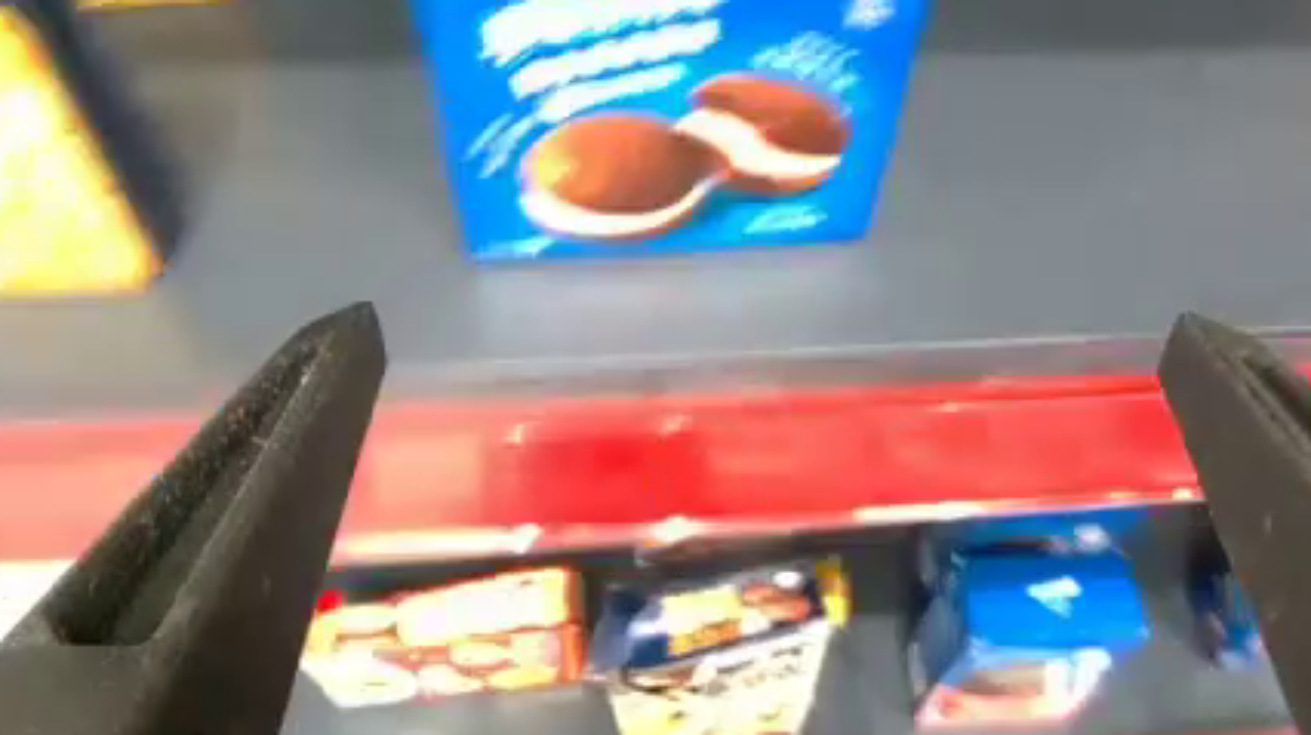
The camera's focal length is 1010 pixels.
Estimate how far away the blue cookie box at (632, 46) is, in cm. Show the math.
Real size ≈ 11.0 cm
Opposite edges: (426, 46), (915, 46)
Size in pixels = 915 - 426 = 489 px
Distance from the camera = focal length × real size / size in pixels = 1010 × 11.0 / 489 = 22.7 cm
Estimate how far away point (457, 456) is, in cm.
25.4
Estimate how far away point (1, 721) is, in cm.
7.0
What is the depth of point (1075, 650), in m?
0.531
